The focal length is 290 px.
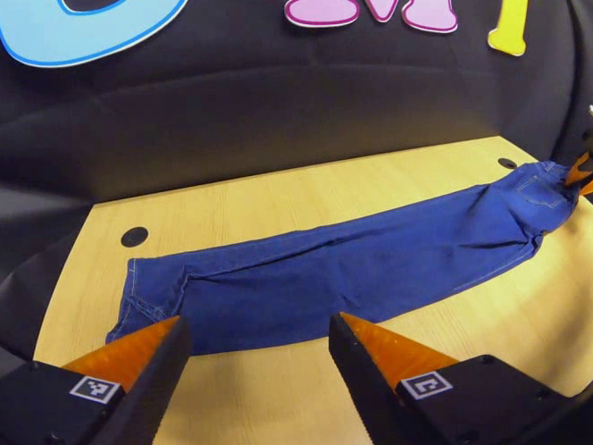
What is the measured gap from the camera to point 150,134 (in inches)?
15.15

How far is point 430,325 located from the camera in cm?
30.0

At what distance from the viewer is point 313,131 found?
0.483 metres

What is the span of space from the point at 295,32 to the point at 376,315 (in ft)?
1.393

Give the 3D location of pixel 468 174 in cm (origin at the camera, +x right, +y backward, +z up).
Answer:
(38.2, -54.0, 10.5)

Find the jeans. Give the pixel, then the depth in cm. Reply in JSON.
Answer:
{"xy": [329, 268], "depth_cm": 38.2}

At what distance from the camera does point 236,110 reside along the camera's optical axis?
15.61 inches

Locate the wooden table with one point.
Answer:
(258, 420)

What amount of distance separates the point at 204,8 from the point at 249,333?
0.451m

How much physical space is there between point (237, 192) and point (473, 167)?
530mm

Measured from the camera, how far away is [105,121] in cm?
33.1

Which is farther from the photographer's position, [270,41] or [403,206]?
[403,206]

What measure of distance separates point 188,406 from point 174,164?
429mm

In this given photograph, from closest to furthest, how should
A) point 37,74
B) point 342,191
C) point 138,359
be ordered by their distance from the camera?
point 138,359
point 37,74
point 342,191

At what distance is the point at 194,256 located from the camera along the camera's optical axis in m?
0.409

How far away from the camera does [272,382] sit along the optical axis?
262 mm

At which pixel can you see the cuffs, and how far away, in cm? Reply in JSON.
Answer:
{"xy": [142, 295], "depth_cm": 34.7}

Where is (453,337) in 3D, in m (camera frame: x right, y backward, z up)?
(0.190, -0.280, -0.159)

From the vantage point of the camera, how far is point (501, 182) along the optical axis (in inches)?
19.69

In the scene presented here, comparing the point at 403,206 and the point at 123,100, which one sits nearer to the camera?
the point at 123,100
